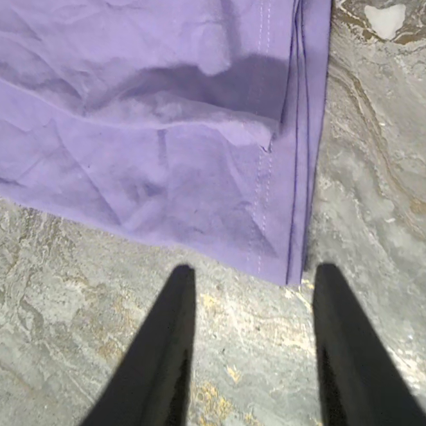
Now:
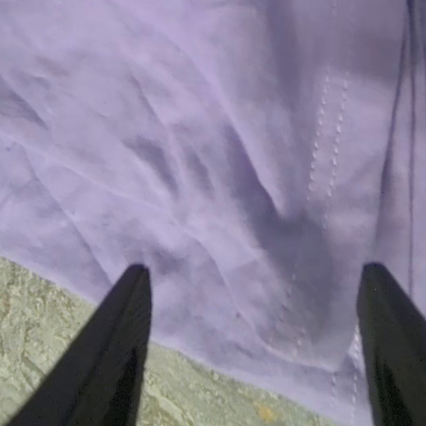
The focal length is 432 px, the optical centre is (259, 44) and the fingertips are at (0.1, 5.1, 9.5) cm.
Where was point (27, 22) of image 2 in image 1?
[77, 38]
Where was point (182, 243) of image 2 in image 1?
[165, 176]
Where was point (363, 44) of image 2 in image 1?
[273, 46]
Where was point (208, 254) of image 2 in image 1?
[182, 179]
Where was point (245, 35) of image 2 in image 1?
[216, 39]
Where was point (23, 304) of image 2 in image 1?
[30, 254]
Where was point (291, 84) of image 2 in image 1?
[237, 66]
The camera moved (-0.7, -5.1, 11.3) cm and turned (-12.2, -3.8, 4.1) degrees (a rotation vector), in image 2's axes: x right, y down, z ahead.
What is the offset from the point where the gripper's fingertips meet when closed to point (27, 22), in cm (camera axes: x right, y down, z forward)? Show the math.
Match in image 1: (77, 38)
Lens distortion: small
Corrected for the turn = (77, 38) rotated by (12.2, 3.8, -4.1) degrees = (103, -42)
Disparity in x = 103 - 27 = 76 px
Pixels from centre = 103 - 259 = -156 px
Depth = (focal length × move right - pixels from centre × move ahead) / disparity = (432 × (-0.7) - (-156) × 11.3) / 76 = (-302.4 - (-1762.8)) / 76 = 1460.4 / 76 = 19.2 cm
Right of the camera = (x - centre x) × depth / focal length = (27 - 259) × 19.2 / 432 = -10.3 cm
Down from the camera = (y - centre y) × depth / focal length = (22 - 44) × 19.2 / 432 = -1.0 cm
From the fingertips = (right, down, depth) - fingertips = (-10.3, -1.0, 19.2) - (0.1, 5.1, 9.5) = (-10.4, -6.1, 9.7) cm
Would closing now pinch that exact spot? no
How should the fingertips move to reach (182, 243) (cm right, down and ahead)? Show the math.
Match in image 1: (165, 176)
Lens distortion: small
Corrected for the turn = (165, 176) rotated by (12.2, 3.8, -4.1) degrees = (204, 84)
Disparity in y = 84 - 243 = -159 px
Pixels from centre = 84 - 44 = 40 px
Depth = (focal length × move down - pixels from centre × move ahead) / disparity = (432 × (-5.1) - 40 × 11.3) / (-159) = (-2203.2 - 452) / (-159) = -2655.2 / (-159) = 16.7 cm
Right of the camera ≈ -3.0 cm
Down from the camera ≈ 7.2 cm
From the fingertips = (right, down, depth) - fingertips = (-3.0, 7.2, 16.7) - (0.1, 5.1, 9.5) = (-3.1, 2.1, 7.2) cm
Would closing now pinch that exact spot? no
